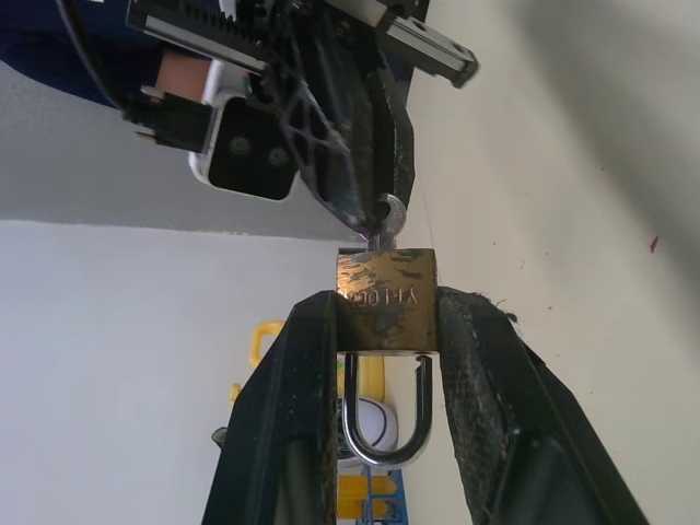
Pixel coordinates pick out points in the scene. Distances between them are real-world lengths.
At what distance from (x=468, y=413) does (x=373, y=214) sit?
51 millimetres

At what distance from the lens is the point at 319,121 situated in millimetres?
99

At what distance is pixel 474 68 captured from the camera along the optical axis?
15.7 centimetres

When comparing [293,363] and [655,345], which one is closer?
[293,363]

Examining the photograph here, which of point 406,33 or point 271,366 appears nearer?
point 271,366

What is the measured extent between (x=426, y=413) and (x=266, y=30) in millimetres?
117

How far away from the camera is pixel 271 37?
12.4cm

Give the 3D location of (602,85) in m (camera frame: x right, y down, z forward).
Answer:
(0.122, -0.087, 0.206)

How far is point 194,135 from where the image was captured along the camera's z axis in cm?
17.4

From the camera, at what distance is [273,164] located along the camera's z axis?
0.593 ft

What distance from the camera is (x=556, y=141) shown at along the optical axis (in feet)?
0.795

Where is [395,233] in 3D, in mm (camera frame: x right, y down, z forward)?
(11, -8, 109)

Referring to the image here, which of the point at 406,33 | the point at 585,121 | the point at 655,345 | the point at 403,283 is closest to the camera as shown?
the point at 403,283

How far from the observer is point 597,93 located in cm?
20.9

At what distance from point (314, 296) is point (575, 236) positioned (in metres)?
0.179

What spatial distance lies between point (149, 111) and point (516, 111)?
23.1 centimetres

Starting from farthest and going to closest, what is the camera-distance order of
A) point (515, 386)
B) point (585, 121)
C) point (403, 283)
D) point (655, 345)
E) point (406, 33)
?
point (585, 121) → point (655, 345) → point (406, 33) → point (403, 283) → point (515, 386)

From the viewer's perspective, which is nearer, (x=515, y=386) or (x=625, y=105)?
(x=515, y=386)

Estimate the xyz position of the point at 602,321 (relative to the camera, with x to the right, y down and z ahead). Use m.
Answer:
(0.117, 0.026, 0.198)

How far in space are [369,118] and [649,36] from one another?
0.520 ft

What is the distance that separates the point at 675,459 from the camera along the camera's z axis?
0.156 metres

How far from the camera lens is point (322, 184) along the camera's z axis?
0.341 feet

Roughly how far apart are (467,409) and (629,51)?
0.196 meters
